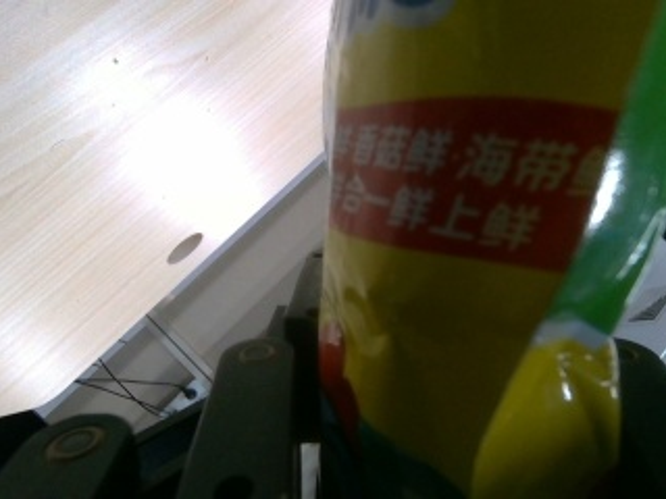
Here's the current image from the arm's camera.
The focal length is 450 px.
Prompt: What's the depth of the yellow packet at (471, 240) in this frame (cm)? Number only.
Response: 5.2

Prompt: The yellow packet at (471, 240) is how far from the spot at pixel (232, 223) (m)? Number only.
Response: 0.600

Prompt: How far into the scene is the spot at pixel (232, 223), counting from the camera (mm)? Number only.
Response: 631

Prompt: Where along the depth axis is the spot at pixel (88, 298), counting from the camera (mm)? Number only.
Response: 467

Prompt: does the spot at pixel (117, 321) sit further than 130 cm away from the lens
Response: No.

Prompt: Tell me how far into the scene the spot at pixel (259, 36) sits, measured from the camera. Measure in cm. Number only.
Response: 34.0

